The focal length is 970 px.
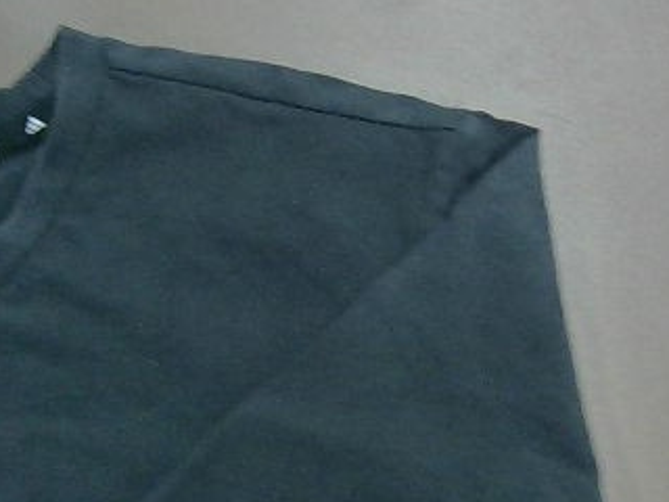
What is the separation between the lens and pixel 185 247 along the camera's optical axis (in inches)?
12.81

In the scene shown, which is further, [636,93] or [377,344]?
[636,93]

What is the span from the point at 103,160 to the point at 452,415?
14.7cm

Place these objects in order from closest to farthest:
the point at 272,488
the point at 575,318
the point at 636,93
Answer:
the point at 272,488 → the point at 575,318 → the point at 636,93

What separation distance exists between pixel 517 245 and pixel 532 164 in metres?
0.030

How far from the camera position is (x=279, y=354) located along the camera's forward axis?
0.312 metres

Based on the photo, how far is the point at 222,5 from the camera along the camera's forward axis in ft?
1.195

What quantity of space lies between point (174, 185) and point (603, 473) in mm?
169

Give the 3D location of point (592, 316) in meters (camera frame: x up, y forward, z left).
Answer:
(-0.022, 0.318, -0.084)

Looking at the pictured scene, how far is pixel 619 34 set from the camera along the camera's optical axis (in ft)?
1.177

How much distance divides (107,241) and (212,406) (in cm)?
6.8

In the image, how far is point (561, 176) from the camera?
337mm

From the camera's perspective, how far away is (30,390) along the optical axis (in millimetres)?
307

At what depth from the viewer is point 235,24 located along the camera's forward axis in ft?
1.184

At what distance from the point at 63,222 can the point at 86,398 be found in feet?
0.203

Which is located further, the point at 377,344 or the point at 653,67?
the point at 653,67

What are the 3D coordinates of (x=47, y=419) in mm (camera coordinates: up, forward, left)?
(-54, 304, 92)

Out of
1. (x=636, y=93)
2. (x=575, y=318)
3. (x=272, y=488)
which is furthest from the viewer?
(x=636, y=93)

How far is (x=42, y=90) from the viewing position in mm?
342

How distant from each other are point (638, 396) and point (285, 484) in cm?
11.5

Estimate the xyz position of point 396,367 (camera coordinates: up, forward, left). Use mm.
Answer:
(-37, 311, -20)

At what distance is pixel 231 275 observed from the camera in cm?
32.2

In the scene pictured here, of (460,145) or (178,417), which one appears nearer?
(178,417)
